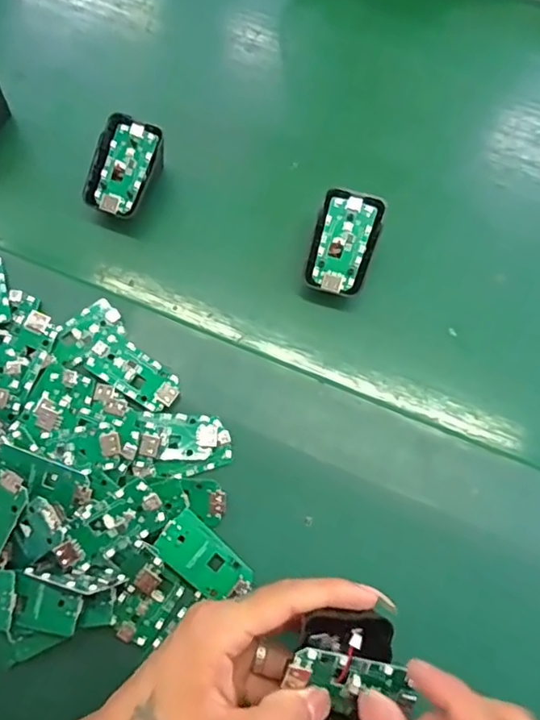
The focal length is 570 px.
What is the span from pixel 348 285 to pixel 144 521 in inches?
8.07

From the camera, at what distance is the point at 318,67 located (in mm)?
583

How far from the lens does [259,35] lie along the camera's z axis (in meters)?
0.550

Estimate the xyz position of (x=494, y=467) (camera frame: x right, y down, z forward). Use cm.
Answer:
(14.1, 7.0, 36.6)

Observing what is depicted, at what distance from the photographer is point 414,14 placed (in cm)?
54.0

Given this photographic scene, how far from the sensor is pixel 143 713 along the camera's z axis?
0.796 feet

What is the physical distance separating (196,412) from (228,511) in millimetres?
67

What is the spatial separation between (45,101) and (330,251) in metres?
0.276

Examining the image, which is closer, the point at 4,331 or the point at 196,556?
the point at 196,556

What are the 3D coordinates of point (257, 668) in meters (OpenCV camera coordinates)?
(-0.008, 0.162, 0.291)

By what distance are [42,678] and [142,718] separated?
122 mm

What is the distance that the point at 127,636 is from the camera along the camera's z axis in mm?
330

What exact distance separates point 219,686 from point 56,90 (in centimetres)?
45.7

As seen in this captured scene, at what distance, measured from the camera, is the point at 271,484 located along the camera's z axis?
36.1cm

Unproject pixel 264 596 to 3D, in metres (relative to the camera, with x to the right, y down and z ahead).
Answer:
(-0.004, 0.112, 0.262)

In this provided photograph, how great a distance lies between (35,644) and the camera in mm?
321

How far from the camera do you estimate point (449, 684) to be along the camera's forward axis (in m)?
0.239

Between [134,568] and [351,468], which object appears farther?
[351,468]

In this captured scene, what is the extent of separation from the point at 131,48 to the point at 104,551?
406 millimetres

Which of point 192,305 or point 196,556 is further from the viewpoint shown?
point 192,305

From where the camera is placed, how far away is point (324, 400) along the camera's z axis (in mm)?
372
